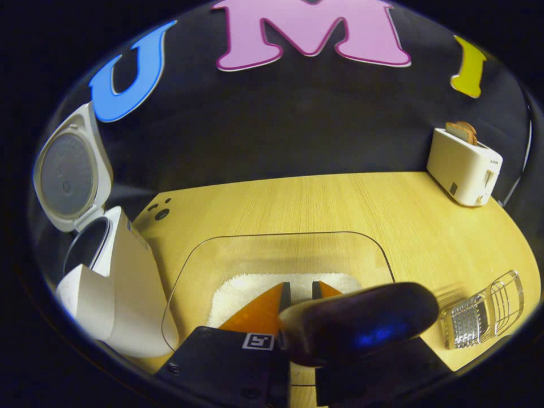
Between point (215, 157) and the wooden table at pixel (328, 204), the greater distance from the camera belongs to point (215, 157).
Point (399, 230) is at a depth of 27.6 cm.
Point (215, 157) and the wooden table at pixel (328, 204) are 31.0 cm apart.
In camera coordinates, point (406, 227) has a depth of 27.7 cm.
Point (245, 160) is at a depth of 45.3 cm.
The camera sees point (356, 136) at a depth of 36.5 cm.
